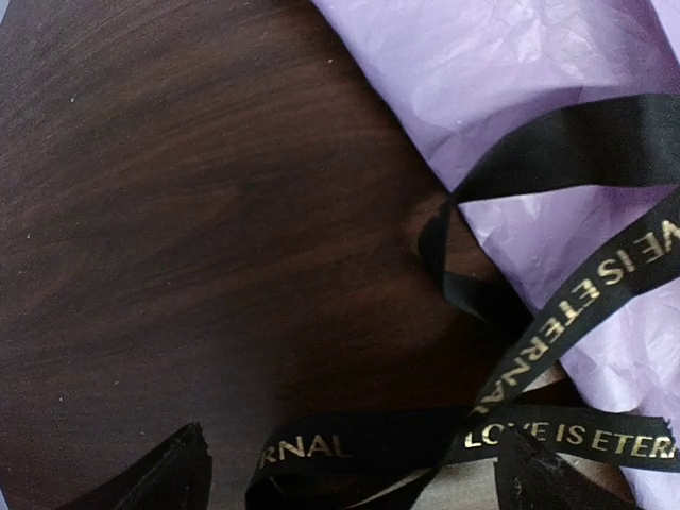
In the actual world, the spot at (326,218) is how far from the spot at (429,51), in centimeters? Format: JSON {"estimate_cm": 7.5}
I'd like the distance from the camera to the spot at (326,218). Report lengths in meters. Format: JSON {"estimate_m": 0.137}
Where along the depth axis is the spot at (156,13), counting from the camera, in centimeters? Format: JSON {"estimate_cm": 15.9}
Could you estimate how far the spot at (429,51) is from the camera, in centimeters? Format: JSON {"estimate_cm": 11.1}
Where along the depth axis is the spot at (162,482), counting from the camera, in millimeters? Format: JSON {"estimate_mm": 65}
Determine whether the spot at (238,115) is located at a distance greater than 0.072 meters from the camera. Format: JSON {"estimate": true}
